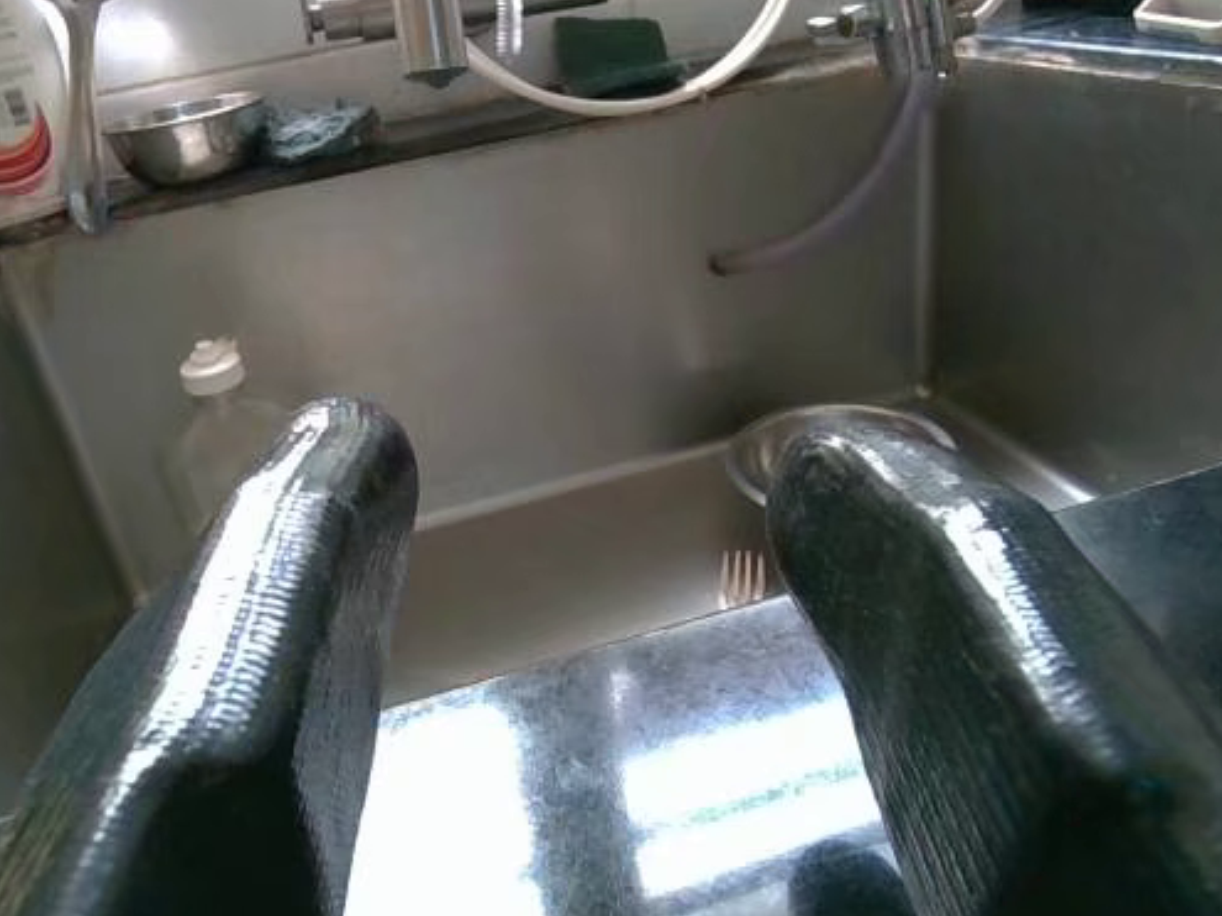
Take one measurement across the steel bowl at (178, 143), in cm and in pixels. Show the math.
Actual size ~ 7.4 cm
Edges: (120, 158), (264, 122)
Size in pixels = sqrt((264 - 120)**2 + (158 - 122)**2) = 148 px
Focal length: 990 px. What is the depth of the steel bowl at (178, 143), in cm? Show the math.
Distance = focal length * actual size / size in pixels = 990 * 7.4 / 148 = 49.5 cm
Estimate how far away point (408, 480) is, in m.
0.10
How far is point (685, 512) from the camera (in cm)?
57.8
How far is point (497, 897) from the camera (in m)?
0.10
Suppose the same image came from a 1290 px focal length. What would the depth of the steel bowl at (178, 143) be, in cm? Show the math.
Distance = focal length * actual size / size in pixels = 1290 * 7.4 / 148 = 64.5 cm
